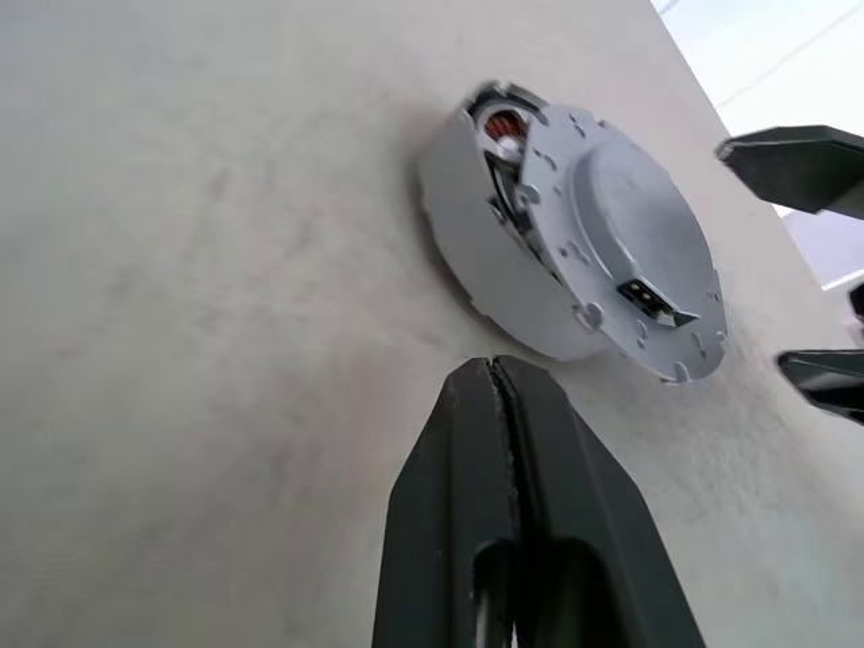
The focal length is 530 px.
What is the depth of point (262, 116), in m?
0.153
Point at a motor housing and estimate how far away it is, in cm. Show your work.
Pixel: (454, 224)
Edge pixels: (444, 125), (714, 368)
Span in pixels = sqrt((714 - 444)^2 + (368 - 125)^2) = 363 px
True span: about 11.9 cm
Depth = focal length * true span / span in pixels = 530 * 11.9 / 363 = 17.4 cm
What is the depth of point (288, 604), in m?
0.099
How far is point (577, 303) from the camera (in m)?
0.145
